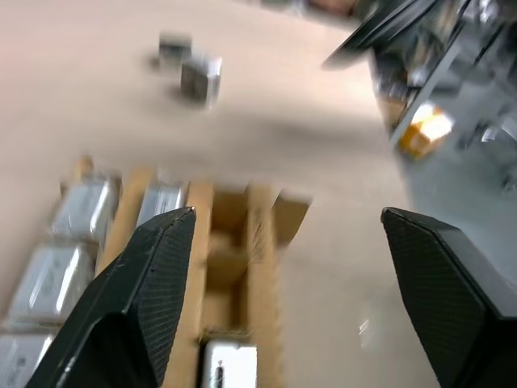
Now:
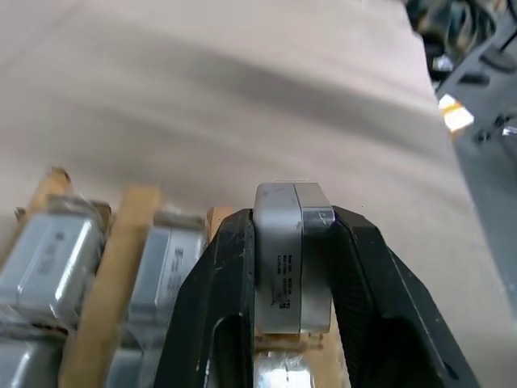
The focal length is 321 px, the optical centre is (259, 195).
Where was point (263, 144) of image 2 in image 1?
[232, 145]
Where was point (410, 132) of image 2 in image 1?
[353, 132]
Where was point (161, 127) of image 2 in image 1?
[153, 137]
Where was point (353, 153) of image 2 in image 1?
[303, 149]
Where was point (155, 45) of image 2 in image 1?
[147, 79]
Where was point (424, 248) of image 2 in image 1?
[356, 213]
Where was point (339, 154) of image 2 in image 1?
[292, 150]
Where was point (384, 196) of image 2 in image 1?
[326, 179]
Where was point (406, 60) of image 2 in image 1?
[355, 77]
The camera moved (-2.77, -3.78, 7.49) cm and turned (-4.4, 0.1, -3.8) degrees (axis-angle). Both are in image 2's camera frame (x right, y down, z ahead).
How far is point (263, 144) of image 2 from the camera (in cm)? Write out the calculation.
Match in image 1: (232, 145)
Lens distortion: small
Without the rotation = (232, 145) rotated by (4.4, -0.1, 3.8) degrees = (235, 118)
Disparity in x = 235 - 263 = -28 px
Pixels from centre = 235 - 259 = -24 px
Depth = (focal length · move right - pixels from centre · move ahead) / disparity = (321 · (-2.77) - (-24) · 7.49) / (-28) = (-889.17 - (-179.76)) / (-28) = -709.41 / (-28) = 25.3 cm
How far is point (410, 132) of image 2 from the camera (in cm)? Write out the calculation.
Match in image 1: (353, 132)
Lens distortion: small
Without the rotation = (353, 132) rotated by (4.4, -0.1, 3.8) degrees = (359, 113)
Disparity in x = 359 - 410 = -51 px
Pixels from centre = 359 - 259 = 100 px
Depth = (focal length · move right - pixels from centre · move ahead) / disparity = (321 · (-2.77) - 100 · 7.49) / (-51) = (-889.17 - 749) / (-51) = -1638.17 / (-51) = 32.1 cm
